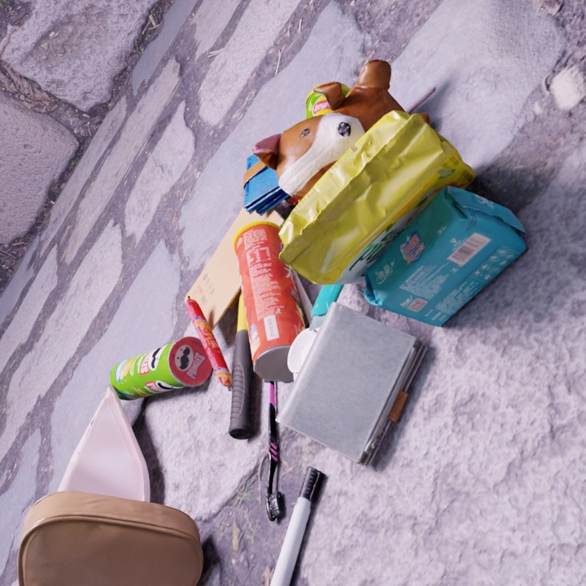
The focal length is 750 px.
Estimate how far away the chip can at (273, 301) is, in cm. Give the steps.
Opposite edges: (258, 221), (286, 383)
True span parallel to the image plane: about 20.0 cm
Span in the image = sqrt((286 - 258)^2 + (383 - 221)^2) = 164 px
Distance from the camera = focal length * true span / span in the image = 750 * 20.0 / 164 = 91.5 cm
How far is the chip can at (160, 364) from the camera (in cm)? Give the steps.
Opposite edges: (114, 390), (207, 354)
True span parallel to the image plane: about 15.2 cm
Span in the image = sqrt((207 - 114)^2 + (390 - 354)^2) = 100 px
Distance from the camera = focal length * true span / span in the image = 750 * 15.2 / 100 = 114.0 cm
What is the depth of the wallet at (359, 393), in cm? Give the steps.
Opposite edges: (380, 321), (322, 444)
True span parallel to the image plane: about 13.0 cm
Span in the image = sqrt((380 - 322)^2 + (444 - 321)^2) = 136 px
Distance from the camera = focal length * true span / span in the image = 750 * 13.0 / 136 = 71.7 cm
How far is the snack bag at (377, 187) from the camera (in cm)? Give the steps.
Opposite edges: (292, 269), (444, 136)
True span parallel to the image plane: about 18.4 cm
Span in the image = sqrt((444 - 292)^2 + (269 - 136)^2) = 202 px
Distance from the camera = focal length * true span / span in the image = 750 * 18.4 / 202 = 68.3 cm
